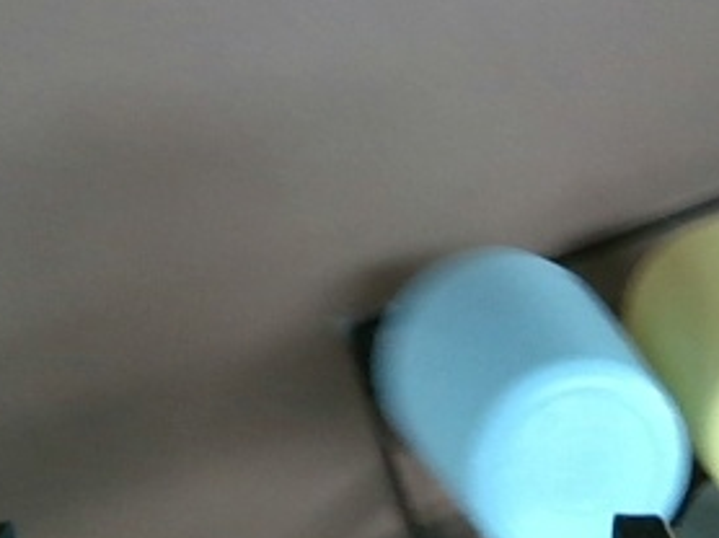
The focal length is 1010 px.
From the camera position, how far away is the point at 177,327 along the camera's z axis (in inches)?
15.83

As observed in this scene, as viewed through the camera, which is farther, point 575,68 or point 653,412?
point 575,68

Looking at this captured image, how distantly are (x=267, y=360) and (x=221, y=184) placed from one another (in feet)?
0.243

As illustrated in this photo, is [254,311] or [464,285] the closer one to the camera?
[464,285]

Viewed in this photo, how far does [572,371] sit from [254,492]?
0.675ft

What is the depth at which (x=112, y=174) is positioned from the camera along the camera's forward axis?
1.258 feet

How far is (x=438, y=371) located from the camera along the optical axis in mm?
296

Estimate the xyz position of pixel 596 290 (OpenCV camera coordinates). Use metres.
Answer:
(0.100, 0.009, 0.424)

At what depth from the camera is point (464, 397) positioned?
0.905 feet

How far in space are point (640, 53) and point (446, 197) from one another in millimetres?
100

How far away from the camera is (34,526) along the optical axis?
0.413 m

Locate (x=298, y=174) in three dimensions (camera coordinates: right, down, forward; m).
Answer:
(-0.024, -0.038, 0.394)

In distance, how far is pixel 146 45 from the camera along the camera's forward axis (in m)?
0.373

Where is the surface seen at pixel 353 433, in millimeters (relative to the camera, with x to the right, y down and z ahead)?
(-2, 67, 424)

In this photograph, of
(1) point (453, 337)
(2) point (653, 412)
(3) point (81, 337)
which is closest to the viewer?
(2) point (653, 412)

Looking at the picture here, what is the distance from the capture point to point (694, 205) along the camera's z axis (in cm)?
42.3

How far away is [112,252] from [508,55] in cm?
17.4

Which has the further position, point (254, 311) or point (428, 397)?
point (254, 311)

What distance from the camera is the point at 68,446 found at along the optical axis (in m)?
0.407

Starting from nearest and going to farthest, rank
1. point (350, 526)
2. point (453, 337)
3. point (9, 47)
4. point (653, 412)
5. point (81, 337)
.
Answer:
point (653, 412), point (453, 337), point (9, 47), point (81, 337), point (350, 526)

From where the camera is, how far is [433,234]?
408mm

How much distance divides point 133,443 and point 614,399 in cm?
22.2

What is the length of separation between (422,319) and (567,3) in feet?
0.519
